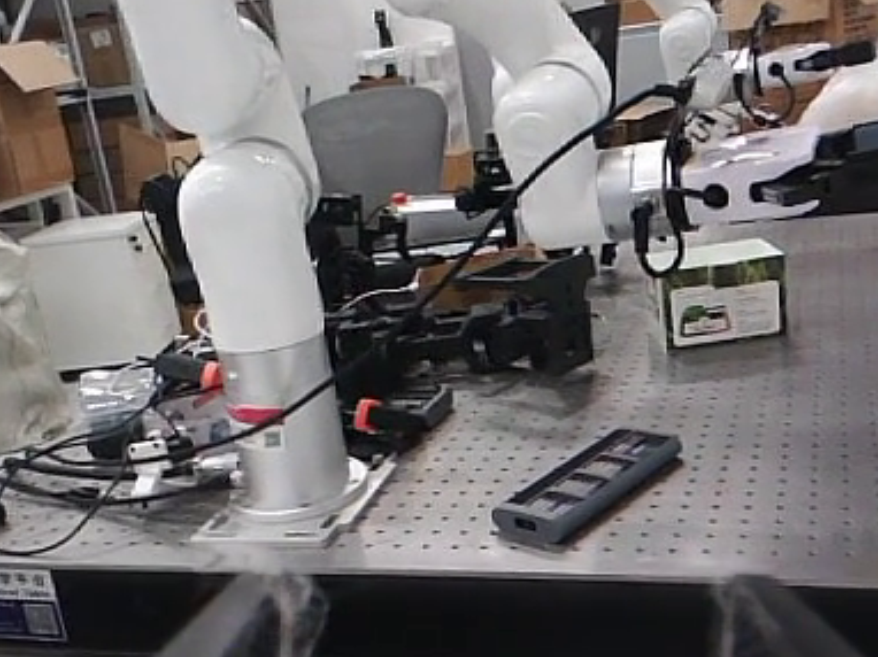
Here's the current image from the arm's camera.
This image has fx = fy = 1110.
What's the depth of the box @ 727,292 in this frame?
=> Approximately 1264 millimetres.
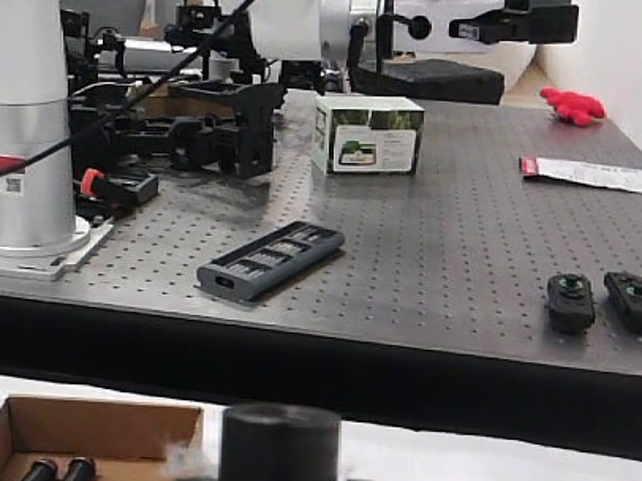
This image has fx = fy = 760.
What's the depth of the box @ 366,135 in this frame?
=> Approximately 1137 millimetres.
